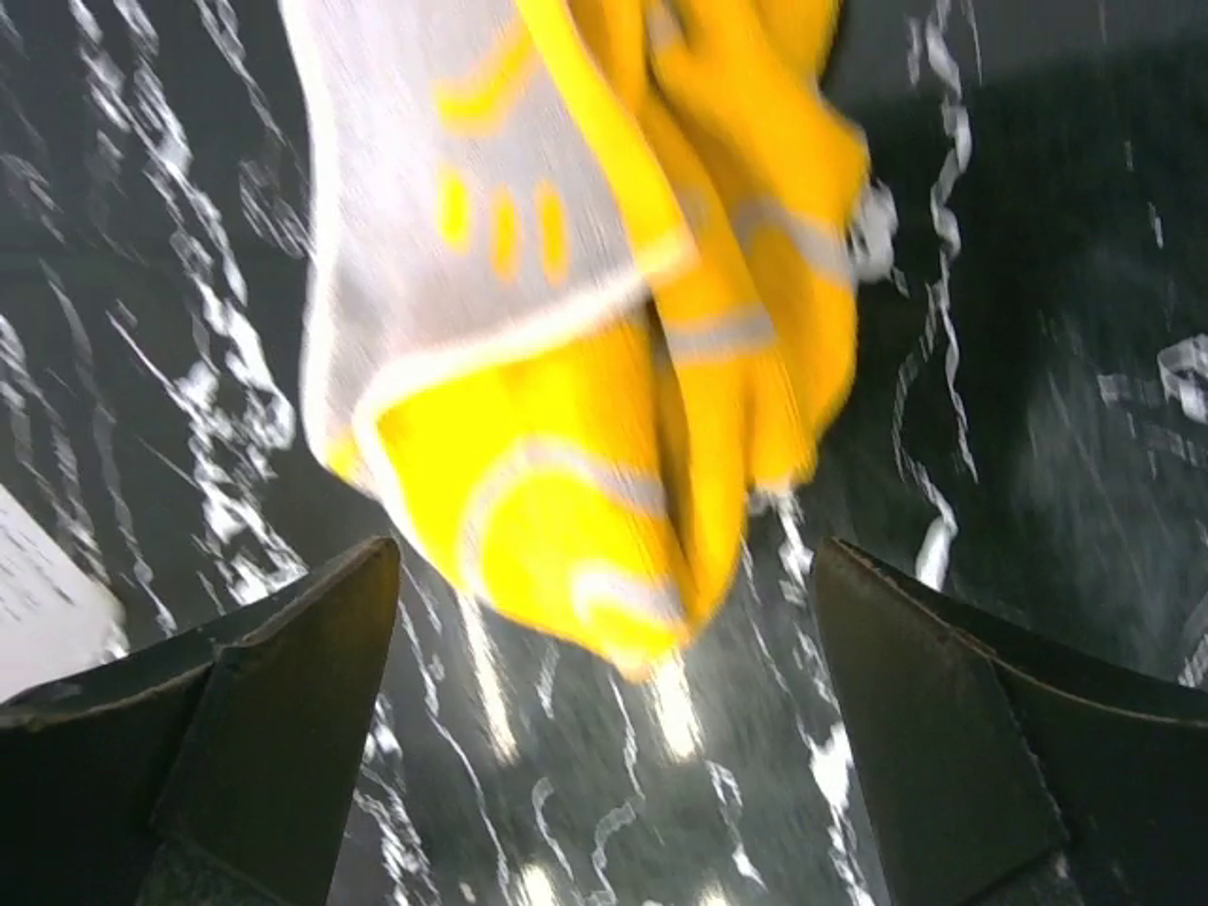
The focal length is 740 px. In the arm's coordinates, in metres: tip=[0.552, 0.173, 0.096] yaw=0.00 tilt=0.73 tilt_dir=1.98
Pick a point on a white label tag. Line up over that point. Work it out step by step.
White label tag: pixel (61, 618)
Spot straight below the gripper: (652, 511)
Error right in the image ~ -0.313 m
Error up in the image ~ -0.095 m
Image right, in the arm's axes = (cos(yaw), sin(yaw)) = (cos(0.00), sin(0.00)) = (1.000, 0.000)
Image up, in the arm's axes = (-sin(yaw), cos(yaw)) = (0.000, 1.000)
Move = error right * image right + error up * image up = -0.313 * (1.000, 0.000) + (-0.095) * (0.000, 1.000) = (-0.313, -0.095) m
Target = tip + move = (0.552, 0.173) + (-0.313, -0.095) = (0.239, 0.078) m
Length of the move = sqrt((-0.313)**2 + (-0.095)**2) = 0.327 m
Lined up before moving (within 0.02 m)? 0.327 >= 0.02, so no
